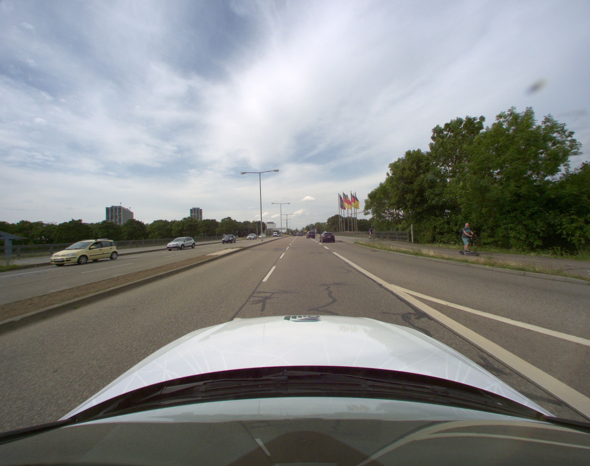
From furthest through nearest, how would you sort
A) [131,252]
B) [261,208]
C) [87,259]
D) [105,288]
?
[261,208]
[131,252]
[87,259]
[105,288]

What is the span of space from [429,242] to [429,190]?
17.6 feet

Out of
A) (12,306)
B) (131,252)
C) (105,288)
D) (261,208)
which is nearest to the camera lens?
(12,306)

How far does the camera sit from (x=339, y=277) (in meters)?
7.31

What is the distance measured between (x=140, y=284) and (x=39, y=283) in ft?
15.8

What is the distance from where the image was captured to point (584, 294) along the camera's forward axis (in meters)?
5.29

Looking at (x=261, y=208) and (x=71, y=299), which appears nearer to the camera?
(x=71, y=299)

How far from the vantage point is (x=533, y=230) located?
12.3 m

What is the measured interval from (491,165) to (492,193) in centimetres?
160

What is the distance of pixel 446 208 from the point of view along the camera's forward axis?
60.2ft

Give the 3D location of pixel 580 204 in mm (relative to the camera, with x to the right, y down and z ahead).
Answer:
(13755, -1321, 10777)

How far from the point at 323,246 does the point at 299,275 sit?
47.3 feet

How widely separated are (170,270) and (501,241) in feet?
60.8

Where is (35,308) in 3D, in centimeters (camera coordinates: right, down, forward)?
(-505, 145, 423)

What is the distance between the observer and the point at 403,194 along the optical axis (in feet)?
70.7

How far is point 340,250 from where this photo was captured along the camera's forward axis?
684 inches

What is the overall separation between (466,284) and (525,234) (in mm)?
10113

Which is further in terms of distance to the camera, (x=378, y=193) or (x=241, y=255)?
(x=378, y=193)

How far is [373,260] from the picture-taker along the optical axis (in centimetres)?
1145

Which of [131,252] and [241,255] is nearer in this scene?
[241,255]

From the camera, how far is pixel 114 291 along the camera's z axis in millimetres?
5565

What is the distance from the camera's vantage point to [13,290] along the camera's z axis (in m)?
6.80

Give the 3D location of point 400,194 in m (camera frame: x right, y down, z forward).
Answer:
(8.71, -3.16, 19.05)
